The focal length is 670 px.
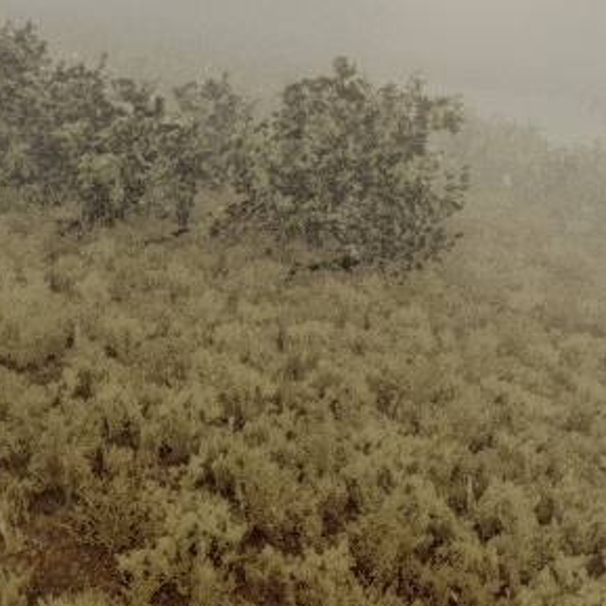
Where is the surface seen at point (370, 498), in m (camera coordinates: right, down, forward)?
(0.61, 1.75, 6.52)

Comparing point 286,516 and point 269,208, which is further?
point 269,208

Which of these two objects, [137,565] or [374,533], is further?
[374,533]

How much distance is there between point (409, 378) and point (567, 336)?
346cm

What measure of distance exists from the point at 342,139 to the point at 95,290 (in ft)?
14.8

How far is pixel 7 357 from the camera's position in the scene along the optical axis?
7.89 meters

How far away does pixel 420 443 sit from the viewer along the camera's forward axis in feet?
24.2

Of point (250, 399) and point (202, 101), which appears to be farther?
point (202, 101)

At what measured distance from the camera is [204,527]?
544cm

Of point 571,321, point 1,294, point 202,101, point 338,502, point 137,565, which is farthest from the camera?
point 202,101

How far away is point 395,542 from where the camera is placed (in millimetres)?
5799

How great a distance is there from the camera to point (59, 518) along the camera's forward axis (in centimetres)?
604

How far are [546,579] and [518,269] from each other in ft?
26.9

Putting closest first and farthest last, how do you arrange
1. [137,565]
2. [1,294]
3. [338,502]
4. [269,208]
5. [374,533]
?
[137,565] → [374,533] → [338,502] → [1,294] → [269,208]

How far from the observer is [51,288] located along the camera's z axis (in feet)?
32.6

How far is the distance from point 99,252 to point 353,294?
4086mm

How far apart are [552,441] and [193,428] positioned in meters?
4.01

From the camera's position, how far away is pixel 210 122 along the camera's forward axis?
13495 millimetres

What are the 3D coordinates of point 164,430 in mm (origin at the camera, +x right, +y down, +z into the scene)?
(-1414, 1248, 6973)
